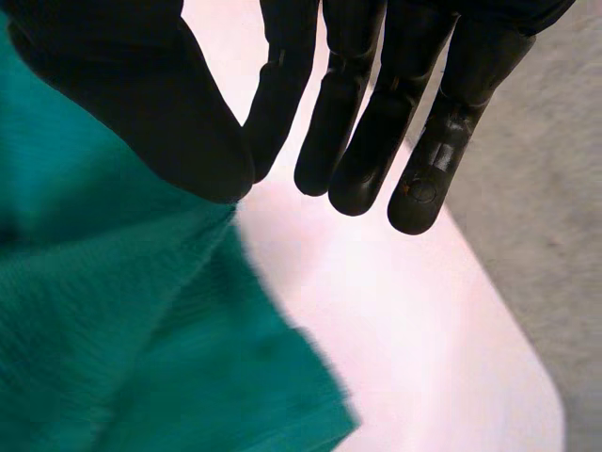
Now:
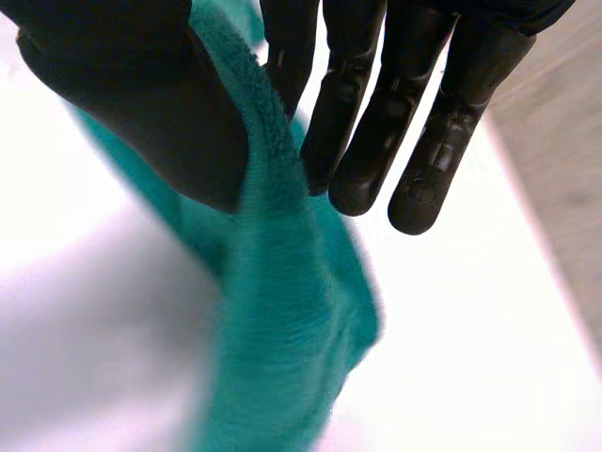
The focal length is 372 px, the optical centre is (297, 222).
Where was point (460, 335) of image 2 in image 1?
[395, 284]
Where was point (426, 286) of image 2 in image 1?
[352, 237]
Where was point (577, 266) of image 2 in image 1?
[486, 203]
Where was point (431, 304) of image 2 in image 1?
[360, 256]
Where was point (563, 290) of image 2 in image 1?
[479, 229]
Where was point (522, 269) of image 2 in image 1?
[440, 213]
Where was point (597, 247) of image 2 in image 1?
[500, 180]
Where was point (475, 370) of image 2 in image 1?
[416, 317]
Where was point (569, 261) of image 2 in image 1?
[479, 199]
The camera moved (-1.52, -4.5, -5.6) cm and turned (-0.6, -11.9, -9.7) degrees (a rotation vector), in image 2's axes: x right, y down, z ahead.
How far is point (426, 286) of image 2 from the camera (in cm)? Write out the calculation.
Match in image 1: (352, 237)
Lens distortion: small
Without the rotation = (352, 237) rotated by (0.6, 11.9, 9.7) degrees = (431, 250)
Shift in y = 250 − 286 = -36 px
Pixels from centre = 250 − 222 = 28 px
Depth = (focal length × move down − pixels from centre × move ahead) ÷ shift = (372 × (-4.5) − 28 × (-5.6)) ÷ (-36) = (-1674 − (-156.8)) ÷ (-36) = -1517.2 ÷ (-36) = 42.1 cm
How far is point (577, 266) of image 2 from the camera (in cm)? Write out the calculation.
Match in image 1: (486, 203)
Lens distortion: small
Without the rotation = (486, 203) rotated by (0.6, 11.9, 9.7) degrees = (597, 240)
Shift in y = 240 − 266 = -26 px
Pixels from centre = 240 − 222 = 18 px
Depth = (focal length × move down − pixels from centre × move ahead) ÷ shift = (372 × (-4.5) − 18 × (-5.6)) ÷ (-26) = (-1674 − (-100.8)) ÷ (-26) = -1573.2 ÷ (-26) = 60.5 cm
